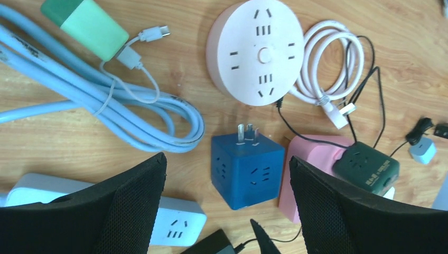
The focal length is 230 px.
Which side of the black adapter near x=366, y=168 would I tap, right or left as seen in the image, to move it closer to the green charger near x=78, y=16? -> Right
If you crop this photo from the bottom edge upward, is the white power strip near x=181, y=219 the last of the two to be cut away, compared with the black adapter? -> No
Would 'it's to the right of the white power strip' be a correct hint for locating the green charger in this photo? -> No
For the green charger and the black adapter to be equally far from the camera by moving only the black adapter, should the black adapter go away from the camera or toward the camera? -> Toward the camera
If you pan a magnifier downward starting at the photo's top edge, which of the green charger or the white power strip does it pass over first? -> The green charger
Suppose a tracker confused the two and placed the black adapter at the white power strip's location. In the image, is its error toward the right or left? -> Left
